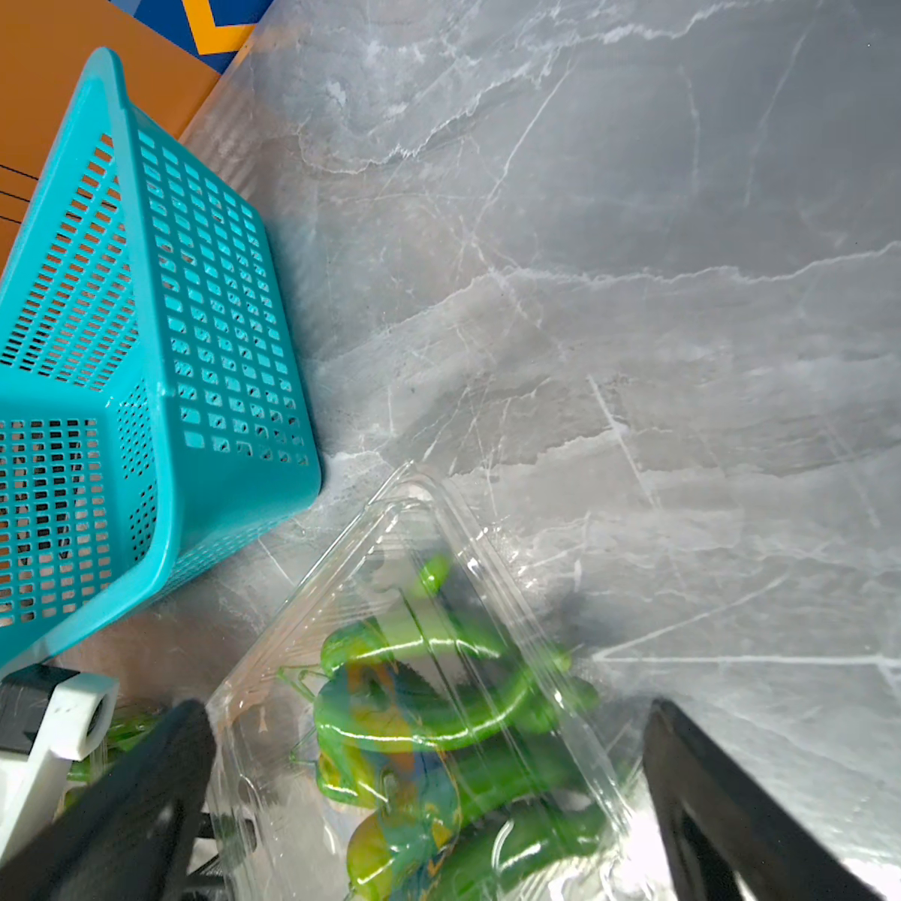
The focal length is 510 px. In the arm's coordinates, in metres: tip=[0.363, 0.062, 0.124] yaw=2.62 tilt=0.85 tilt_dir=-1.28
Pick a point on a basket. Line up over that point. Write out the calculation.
Basket: pixel (200, 313)
Going straight down, the gripper lands at: (630, 613)
Offset right in the picture ~ -0.179 m
Offset up in the picture ~ 0.120 m
Picture right, in the arm's axes = (cos(yaw), sin(yaw)) = (cos(2.62), sin(2.62)) = (-0.867, 0.498)
Picture up, in the arm's axes = (-sin(yaw), cos(yaw)) = (-0.498, -0.867)
Move = offset right * picture right + offset up * picture up = -0.179 * (-0.867, 0.498) + 0.120 * (-0.498, -0.867) = (0.095, -0.193) m
New position = tip + move = (0.363, 0.062) + (0.095, -0.193) = (0.458, -0.131) m
Length of the move = sqrt(0.095**2 + (-0.193)**2) = 0.215 m
Lined up to begin with (within 0.02 m)? 0.215 >= 0.02, so no
